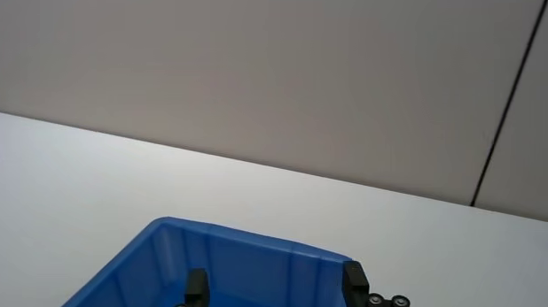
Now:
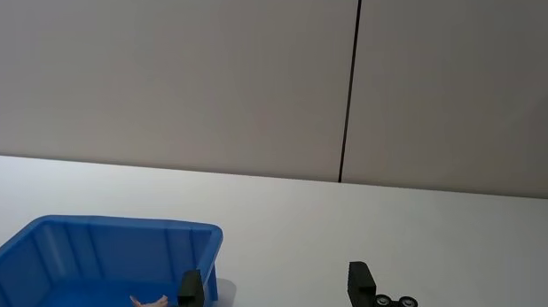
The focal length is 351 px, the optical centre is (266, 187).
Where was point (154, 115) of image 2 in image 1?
[267, 109]
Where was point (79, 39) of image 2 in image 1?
[202, 25]
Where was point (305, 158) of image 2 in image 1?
[433, 175]
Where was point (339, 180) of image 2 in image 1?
[471, 203]
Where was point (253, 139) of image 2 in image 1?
[373, 146]
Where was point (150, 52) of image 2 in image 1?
[273, 42]
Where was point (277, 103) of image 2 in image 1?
[410, 109]
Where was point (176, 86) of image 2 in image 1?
[296, 80]
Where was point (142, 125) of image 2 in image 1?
[253, 118]
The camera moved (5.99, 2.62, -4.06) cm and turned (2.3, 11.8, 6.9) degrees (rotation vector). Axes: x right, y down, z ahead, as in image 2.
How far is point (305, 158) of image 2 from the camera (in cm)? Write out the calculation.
Same point in image 1: (433, 175)
Lens distortion: small
Corrected for the turn = (433, 175) rotated by (-2.3, -11.8, -6.9) degrees = (350, 175)
Shift in x = 350 - 305 = 45 px
Pixels from centre = 350 - 266 = 84 px
Depth = (focal length · move right - pixels from centre · move ahead) / shift = (351 · 5.99 - 84 · (-4.06)) / 45 = (2102.49 - (-341.04)) / 45 = 2443.53 / 45 = 54.3 cm
